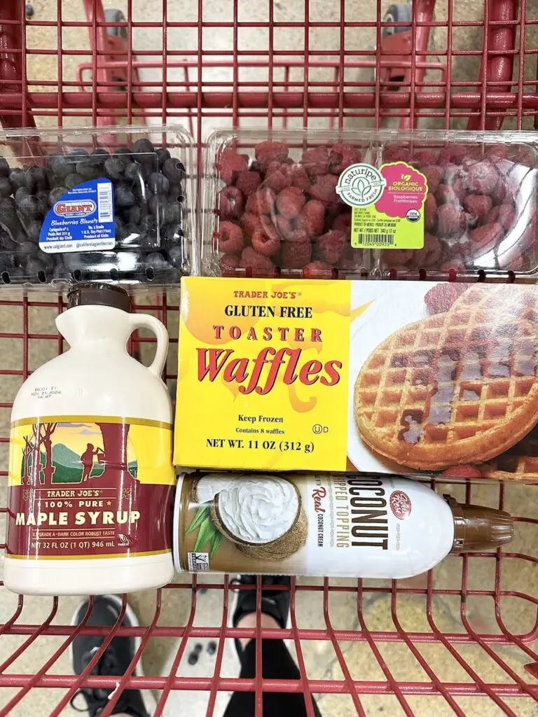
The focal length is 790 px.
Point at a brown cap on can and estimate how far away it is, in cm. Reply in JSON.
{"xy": [478, 527], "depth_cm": 56.2}
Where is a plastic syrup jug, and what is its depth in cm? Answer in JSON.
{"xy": [92, 459], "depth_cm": 51.7}
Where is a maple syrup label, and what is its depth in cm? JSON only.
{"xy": [90, 487], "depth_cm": 51.7}
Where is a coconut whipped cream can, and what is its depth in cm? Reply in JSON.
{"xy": [325, 524], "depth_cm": 54.5}
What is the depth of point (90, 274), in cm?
57.9
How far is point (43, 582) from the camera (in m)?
0.511
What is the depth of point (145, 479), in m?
0.528
